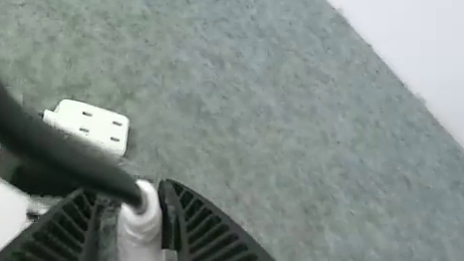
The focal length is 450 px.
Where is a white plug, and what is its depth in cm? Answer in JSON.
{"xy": [137, 248], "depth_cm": 11.7}
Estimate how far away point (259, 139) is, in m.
0.36
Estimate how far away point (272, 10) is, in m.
0.43
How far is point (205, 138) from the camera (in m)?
0.34
